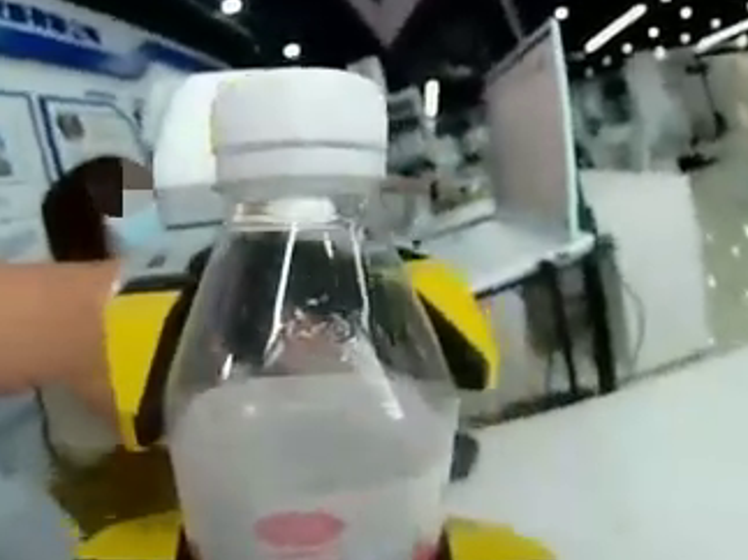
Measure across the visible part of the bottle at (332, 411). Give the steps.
Physical size: about 5.0 cm
Opposite edges: (166, 388), (456, 428)
Size in the image = sqrt((456 - 166)^2 + (428 - 388)^2) = 293 px
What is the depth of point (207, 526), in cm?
8.0
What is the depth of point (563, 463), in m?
0.36
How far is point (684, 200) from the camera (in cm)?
143.4
